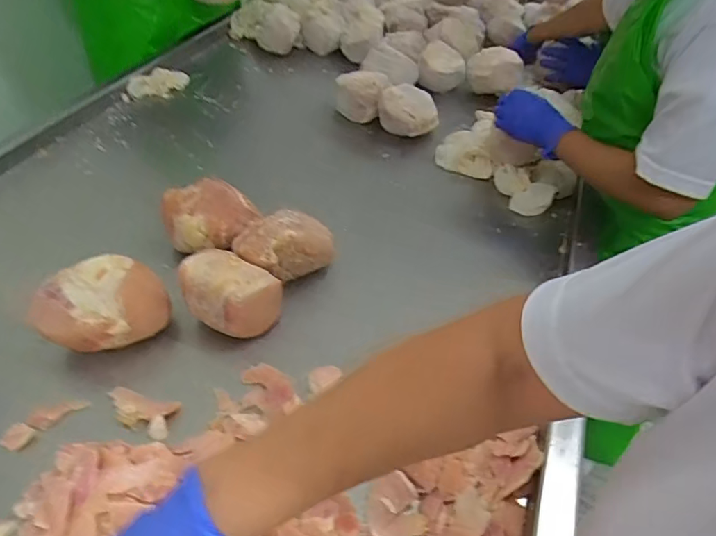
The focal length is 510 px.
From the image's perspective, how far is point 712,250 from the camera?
0.784 ft

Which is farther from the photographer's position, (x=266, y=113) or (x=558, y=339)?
(x=266, y=113)

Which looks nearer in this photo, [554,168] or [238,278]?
[238,278]

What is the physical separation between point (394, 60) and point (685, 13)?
2.429ft

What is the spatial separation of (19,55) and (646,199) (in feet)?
4.772

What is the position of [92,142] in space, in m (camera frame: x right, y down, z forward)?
(-0.544, -0.257, 1.044)

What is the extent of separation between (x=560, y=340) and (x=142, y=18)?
1.387 metres

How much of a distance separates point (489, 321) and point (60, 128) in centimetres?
106.5

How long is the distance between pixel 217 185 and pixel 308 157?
340 millimetres

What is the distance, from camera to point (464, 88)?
1245 mm

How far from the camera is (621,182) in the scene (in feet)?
2.243

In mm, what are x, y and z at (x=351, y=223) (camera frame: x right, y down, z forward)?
(-13, -88, 1015)

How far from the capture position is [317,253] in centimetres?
73.6

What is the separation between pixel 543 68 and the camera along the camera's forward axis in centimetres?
117.6

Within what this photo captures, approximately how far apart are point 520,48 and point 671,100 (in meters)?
0.694

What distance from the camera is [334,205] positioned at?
103.5cm

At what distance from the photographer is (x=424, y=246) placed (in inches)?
34.01

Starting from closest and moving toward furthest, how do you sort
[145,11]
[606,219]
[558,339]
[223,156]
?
1. [558,339]
2. [606,219]
3. [223,156]
4. [145,11]

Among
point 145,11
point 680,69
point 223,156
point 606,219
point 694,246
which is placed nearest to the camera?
point 694,246

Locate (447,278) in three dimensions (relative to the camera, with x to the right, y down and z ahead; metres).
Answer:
(0.149, 0.017, 0.846)

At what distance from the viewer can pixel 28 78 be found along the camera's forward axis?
4.325ft

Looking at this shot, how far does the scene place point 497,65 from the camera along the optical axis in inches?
45.63

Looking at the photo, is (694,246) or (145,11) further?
(145,11)
